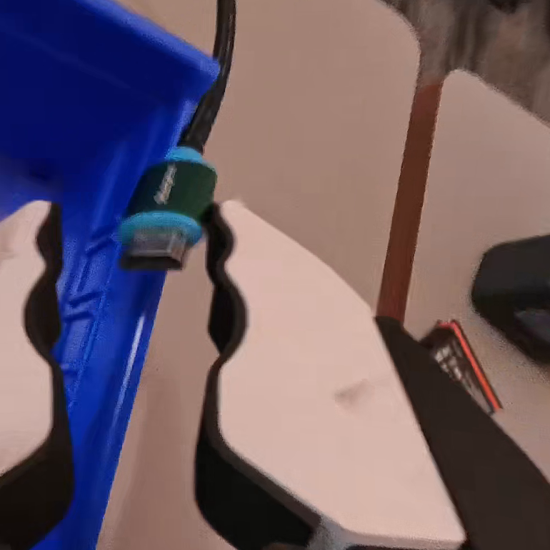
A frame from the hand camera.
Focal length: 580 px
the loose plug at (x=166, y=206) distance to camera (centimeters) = 12
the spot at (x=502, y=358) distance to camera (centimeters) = 39
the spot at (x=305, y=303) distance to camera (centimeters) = 10
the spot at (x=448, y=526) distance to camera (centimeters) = 7
